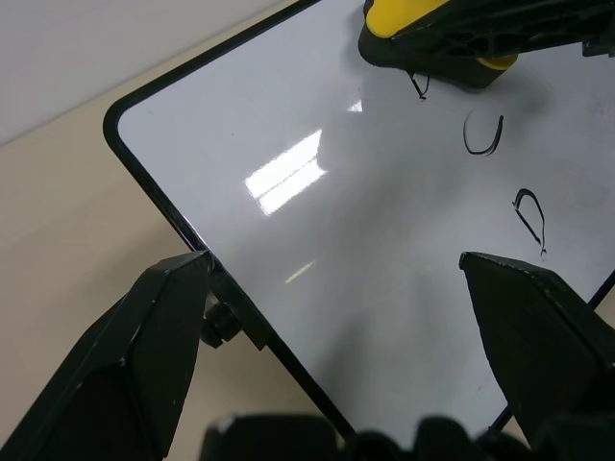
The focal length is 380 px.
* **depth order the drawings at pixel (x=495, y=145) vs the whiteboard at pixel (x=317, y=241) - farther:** the drawings
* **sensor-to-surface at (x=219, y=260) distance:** 0.141 m
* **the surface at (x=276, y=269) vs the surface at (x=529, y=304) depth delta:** 0.071 m
